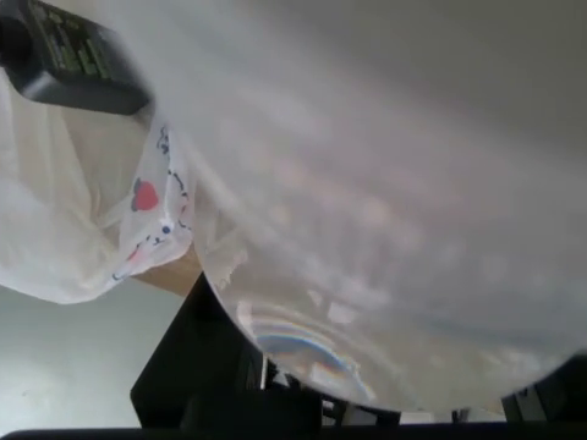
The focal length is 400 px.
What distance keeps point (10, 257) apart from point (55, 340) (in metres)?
1.442

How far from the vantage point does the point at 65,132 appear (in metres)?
0.386

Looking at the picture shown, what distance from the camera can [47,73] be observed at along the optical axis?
0.877 ft

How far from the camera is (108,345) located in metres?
1.451

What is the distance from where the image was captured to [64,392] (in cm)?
155.3

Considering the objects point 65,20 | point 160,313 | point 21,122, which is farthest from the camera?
point 160,313

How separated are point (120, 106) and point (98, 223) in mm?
109

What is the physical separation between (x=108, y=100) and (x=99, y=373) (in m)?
1.426

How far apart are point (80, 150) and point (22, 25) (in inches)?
5.45

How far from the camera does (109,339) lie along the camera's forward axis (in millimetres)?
1446

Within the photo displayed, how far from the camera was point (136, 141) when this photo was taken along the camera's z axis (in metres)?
0.365

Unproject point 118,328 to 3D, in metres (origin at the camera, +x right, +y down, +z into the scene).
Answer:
(-0.597, 0.372, 1.427)

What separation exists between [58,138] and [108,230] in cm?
9.5

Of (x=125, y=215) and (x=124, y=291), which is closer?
(x=125, y=215)

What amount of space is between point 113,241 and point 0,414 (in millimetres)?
1812

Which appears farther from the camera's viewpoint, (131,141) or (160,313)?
(160,313)

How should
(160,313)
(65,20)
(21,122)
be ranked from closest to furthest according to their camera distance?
(65,20) < (21,122) < (160,313)

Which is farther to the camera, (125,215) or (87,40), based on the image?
(125,215)

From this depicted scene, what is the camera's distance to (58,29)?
0.283 metres

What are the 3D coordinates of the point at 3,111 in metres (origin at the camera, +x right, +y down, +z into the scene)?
(-0.231, -0.087, 0.339)

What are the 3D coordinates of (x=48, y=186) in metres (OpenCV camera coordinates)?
(-0.205, -0.028, 0.355)

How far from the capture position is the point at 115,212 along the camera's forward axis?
0.377 m

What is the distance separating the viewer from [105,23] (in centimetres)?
35.5
